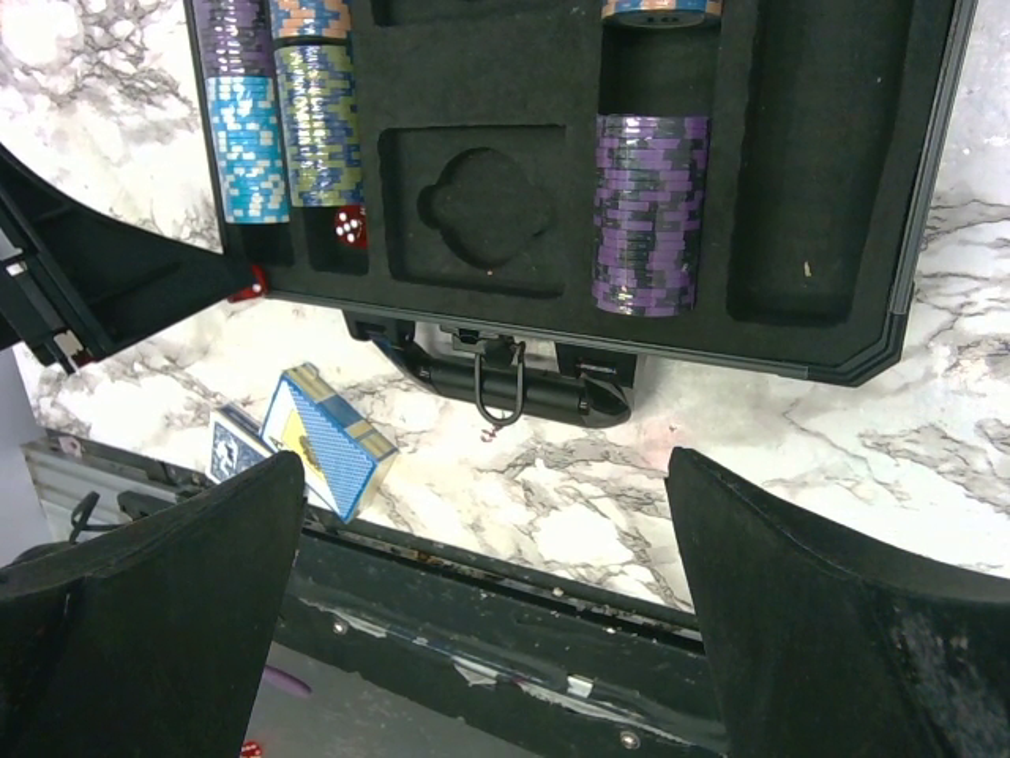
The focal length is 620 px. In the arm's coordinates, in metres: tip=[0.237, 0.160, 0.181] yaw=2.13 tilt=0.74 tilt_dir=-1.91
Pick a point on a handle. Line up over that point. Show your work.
Handle: pixel (507, 389)
Where the gripper would land: (641, 354)
Gap right in the image ~ -0.079 m
Gap up in the image ~ -0.036 m
Image right, in the arm's axes = (cos(yaw), sin(yaw)) = (cos(2.13), sin(2.13)) = (-0.531, 0.848)
Image up, in the arm's axes = (-sin(yaw), cos(yaw)) = (-0.848, -0.531)
Move = gap right * image right + gap up * image up = -0.079 * (-0.531, 0.848) + (-0.036) * (-0.848, -0.531) = (0.072, -0.048) m
Target = tip + move = (0.237, 0.160) + (0.072, -0.048) = (0.309, 0.112) m
Length of the move = sqrt(0.072**2 + (-0.048)**2) = 0.087 m
Lined up before the move (within 0.02 m)? 0.087 >= 0.02, so no
